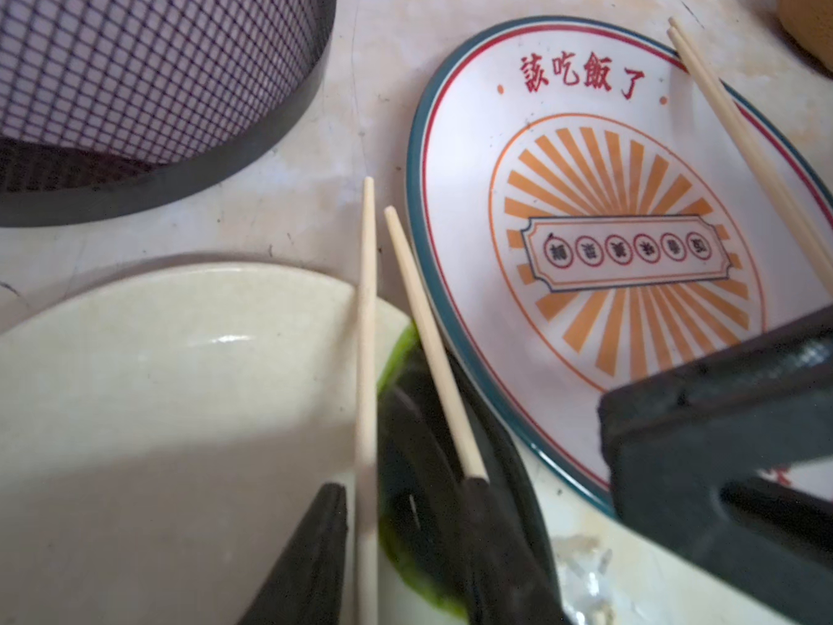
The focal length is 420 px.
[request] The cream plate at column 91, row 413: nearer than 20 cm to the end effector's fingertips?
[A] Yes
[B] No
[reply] A
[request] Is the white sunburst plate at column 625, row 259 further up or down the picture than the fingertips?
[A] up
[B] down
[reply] A
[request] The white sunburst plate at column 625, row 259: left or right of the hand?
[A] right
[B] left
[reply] A
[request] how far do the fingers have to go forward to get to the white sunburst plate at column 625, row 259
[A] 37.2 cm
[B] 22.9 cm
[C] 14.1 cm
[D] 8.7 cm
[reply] D
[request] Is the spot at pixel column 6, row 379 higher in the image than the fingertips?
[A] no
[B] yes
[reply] B
